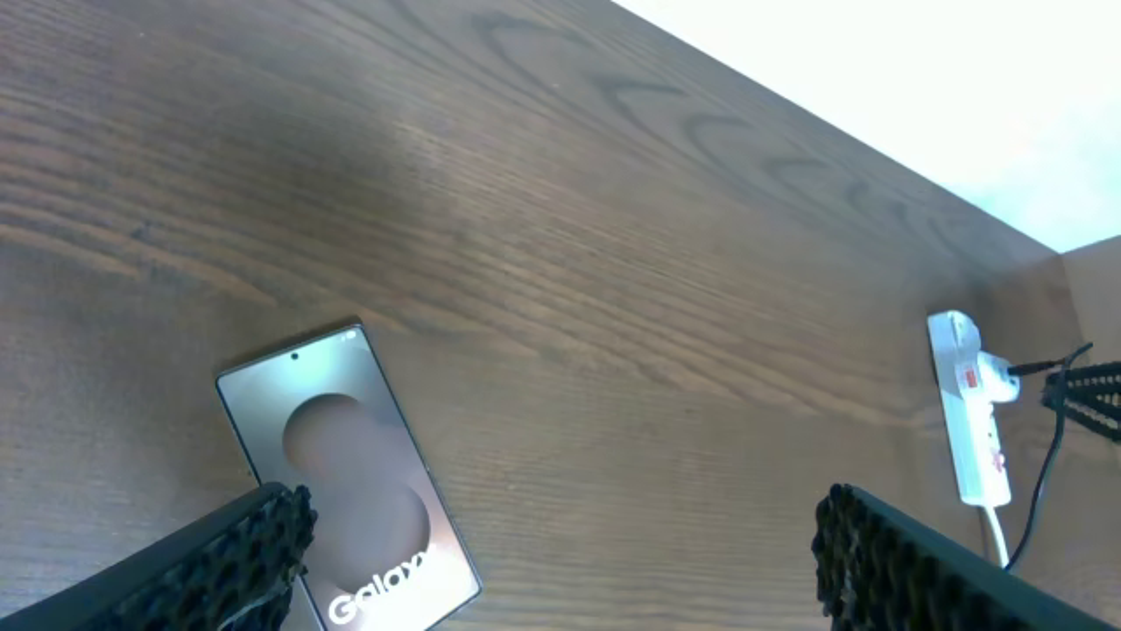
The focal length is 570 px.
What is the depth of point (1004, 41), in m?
0.545
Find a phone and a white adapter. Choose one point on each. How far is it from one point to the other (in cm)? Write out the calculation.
Phone: pixel (391, 579), depth: about 28.6 cm
White adapter: pixel (978, 384), depth: about 57.4 cm
Gap across the image: about 51.2 cm
Depth gap = 57.4 - 28.6 = 28.8 cm
Total distance = sqrt(gap across the image^2 + depth gap^2) = sqrt(51.2^2 + 28.8^2) = 58.7 cm
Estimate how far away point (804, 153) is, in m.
0.614
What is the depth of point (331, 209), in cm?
33.3
